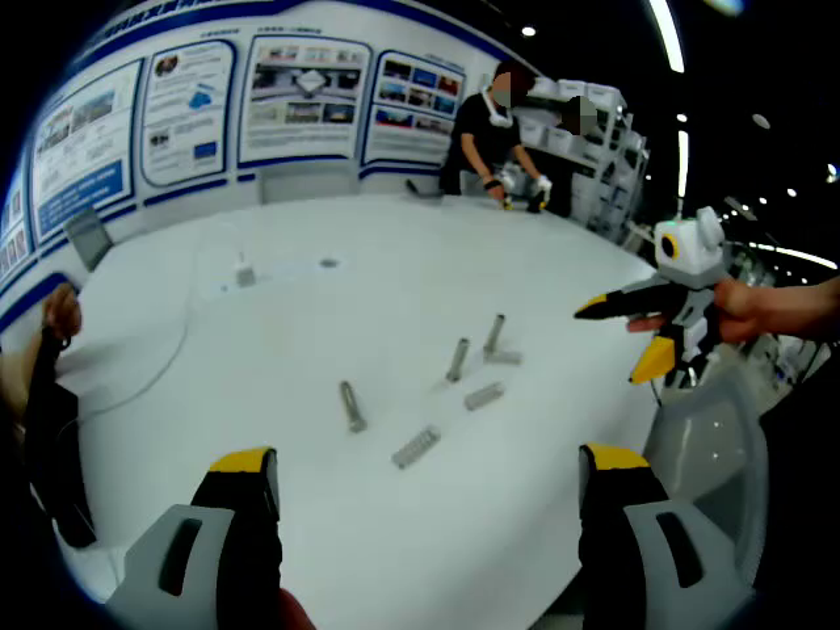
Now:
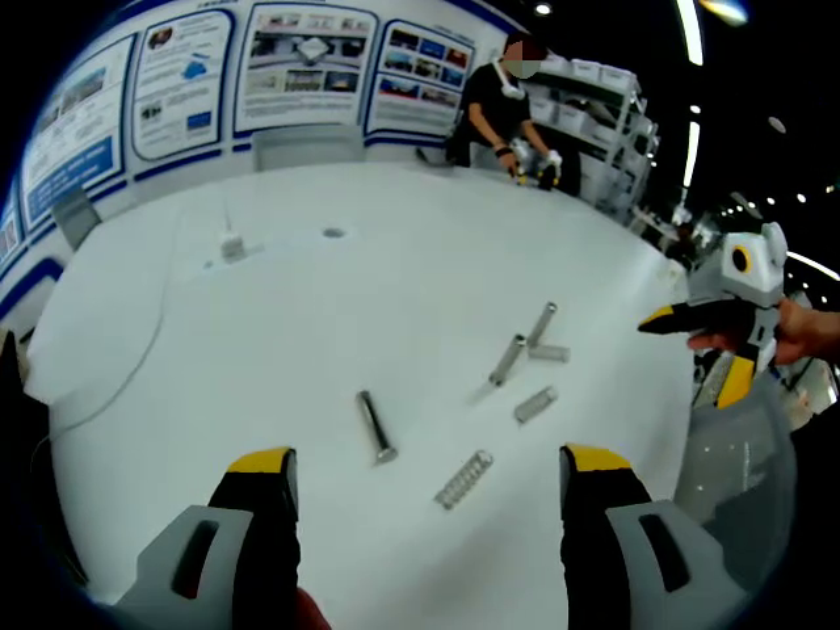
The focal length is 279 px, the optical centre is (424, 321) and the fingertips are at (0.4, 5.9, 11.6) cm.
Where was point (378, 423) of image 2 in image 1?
[355, 403]
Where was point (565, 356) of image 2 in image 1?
[520, 359]
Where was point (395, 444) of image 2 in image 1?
[366, 418]
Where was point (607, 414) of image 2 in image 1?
[554, 405]
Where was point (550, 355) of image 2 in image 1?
[506, 358]
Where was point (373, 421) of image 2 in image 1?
[352, 402]
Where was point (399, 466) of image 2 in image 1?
[368, 435]
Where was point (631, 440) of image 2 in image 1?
[579, 427]
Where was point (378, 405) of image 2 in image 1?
[354, 391]
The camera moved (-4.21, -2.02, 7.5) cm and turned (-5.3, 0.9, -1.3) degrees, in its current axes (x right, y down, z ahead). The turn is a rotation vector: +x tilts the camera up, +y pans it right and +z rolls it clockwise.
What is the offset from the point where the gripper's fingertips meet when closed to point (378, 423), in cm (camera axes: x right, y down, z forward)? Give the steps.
Match in image 1: (355, 403)
Lens distortion: small
With the camera's turn undone = (355, 403) rotated by (5.3, -0.9, 1.3) degrees = (350, 374)
Disparity in y = 374 - 423 = -49 px
Pixels from centre = 374 - 321 = 53 px
Depth = (focal length × move down - pixels from centre × move ahead) / disparity = (279 × (-2.02) - 53 × 7.5) / (-49) = (-563.58 - 397.5) / (-49) = -961.08 / (-49) = 19.6 cm
Right of the camera ≈ -3.4 cm
Down from the camera ≈ 7.6 cm
Offset = (right, down, depth) - fingertips = (-3.4, 7.6, 19.6) - (0.4, 5.9, 11.6) = (-3.8, 1.7, 8.0) cm
If I closed now, would that point be between the fingertips? no
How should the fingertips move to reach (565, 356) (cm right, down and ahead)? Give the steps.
Match in image 1: (520, 359)
Lens distortion: too large to triangulate
Depth ≈ 29.2 cm
Right of the camera ≈ 16.2 cm
Down from the camera ≈ 4.1 cm
Offset = (right, down, depth) - fingertips = (16.2, 4.1, 29.2) - (0.4, 5.9, 11.6) = (15.8, -1.8, 17.6) cm
If I closed now, would that point be between the fingertips? no
